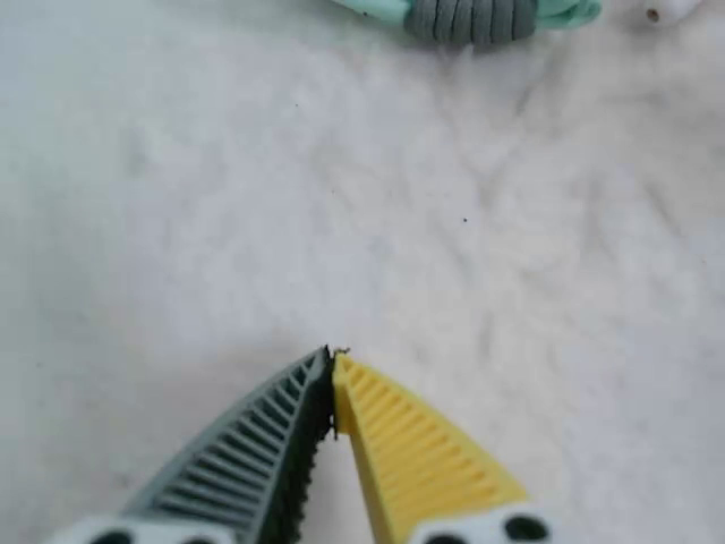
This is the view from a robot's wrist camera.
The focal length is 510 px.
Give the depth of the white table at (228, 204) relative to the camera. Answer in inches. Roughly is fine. I'd say 6 inches.
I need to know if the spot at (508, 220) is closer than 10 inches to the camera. Yes.
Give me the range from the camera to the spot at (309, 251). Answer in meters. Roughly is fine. Roughly 0.15 meters.
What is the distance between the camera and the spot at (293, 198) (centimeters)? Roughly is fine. That's 16 centimeters.
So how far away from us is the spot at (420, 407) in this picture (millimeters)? Roughly 109 millimeters.
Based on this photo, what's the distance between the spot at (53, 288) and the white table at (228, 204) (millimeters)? About 60 millimeters.
